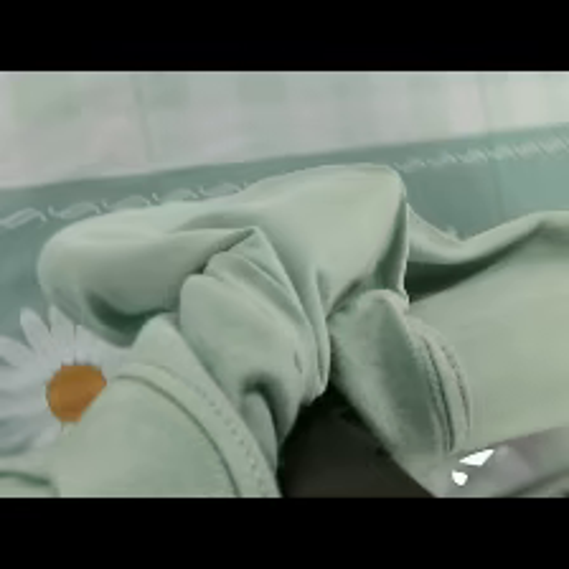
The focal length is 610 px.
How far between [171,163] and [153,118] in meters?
0.03

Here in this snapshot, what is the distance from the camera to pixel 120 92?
1.317ft

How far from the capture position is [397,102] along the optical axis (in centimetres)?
49.3

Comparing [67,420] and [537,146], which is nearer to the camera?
[67,420]

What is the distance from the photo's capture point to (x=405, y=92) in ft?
1.62

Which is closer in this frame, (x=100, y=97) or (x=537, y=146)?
(x=100, y=97)

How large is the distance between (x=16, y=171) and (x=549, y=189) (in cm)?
45.2

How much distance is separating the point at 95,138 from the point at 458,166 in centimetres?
29.9

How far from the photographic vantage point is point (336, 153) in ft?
1.54

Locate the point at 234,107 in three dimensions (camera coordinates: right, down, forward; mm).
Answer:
(-22, -133, 435)

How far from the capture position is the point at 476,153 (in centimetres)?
52.4

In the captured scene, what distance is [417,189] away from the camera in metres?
0.50

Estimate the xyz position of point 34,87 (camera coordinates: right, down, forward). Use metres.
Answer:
(-0.144, -0.130, 0.382)

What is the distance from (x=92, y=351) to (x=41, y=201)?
0.10 metres

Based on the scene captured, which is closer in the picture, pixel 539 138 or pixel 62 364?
pixel 62 364

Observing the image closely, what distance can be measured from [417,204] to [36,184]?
291 millimetres

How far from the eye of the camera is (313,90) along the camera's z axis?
0.46 metres

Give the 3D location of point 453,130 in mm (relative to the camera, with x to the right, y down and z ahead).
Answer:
(159, -138, 515)

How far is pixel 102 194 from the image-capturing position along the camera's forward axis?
397 mm

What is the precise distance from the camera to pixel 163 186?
0.41 metres

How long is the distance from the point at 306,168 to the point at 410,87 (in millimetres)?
122
